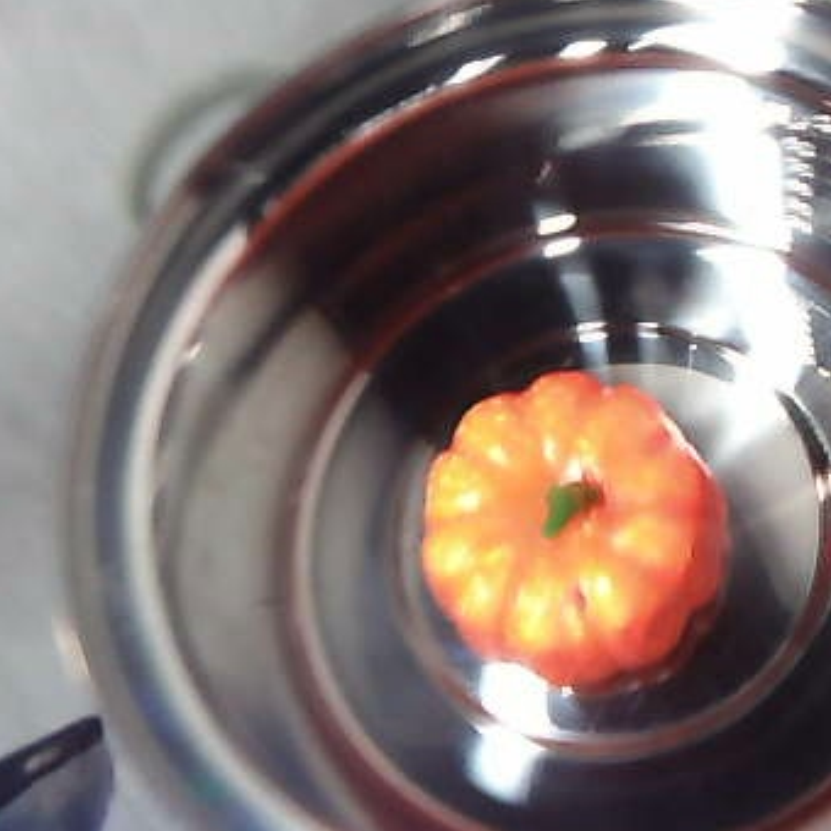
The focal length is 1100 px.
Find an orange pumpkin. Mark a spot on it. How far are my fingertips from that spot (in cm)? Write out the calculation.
Where the fingertips would meet: at (500, 746), depth ~ 13.4 cm
Orange pumpkin: at (575, 538), depth ~ 25.9 cm
Forward = object depth - fingertip depth = 25.9 - 13.4 = 12.5 cm
Right of the fingertips ~ 1.8 cm
Down from the fingertips ~ -2.5 cm
Total distance = sqrt(forward**2 + right**2 + down**2) = sqrt(12.5**2 + 1.8**2 + (-2.5)**2) = 12.9 cm
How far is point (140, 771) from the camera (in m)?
0.240
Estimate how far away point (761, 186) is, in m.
0.292
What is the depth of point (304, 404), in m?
0.323
